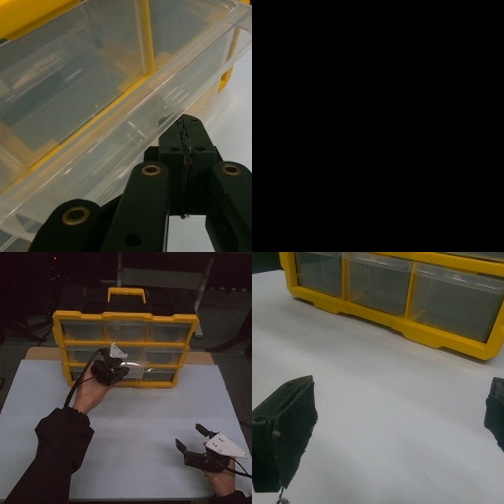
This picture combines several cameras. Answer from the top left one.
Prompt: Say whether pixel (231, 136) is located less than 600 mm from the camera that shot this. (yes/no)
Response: Yes

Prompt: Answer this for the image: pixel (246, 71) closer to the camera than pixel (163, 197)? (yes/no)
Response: No

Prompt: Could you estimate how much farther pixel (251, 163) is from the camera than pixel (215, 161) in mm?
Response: Roughly 170 mm

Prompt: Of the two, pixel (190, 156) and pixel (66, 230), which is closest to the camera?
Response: Pixel (66, 230)

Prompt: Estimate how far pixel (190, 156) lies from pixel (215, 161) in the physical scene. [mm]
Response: Roughly 9 mm

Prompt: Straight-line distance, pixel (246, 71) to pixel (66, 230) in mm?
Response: Roughly 351 mm

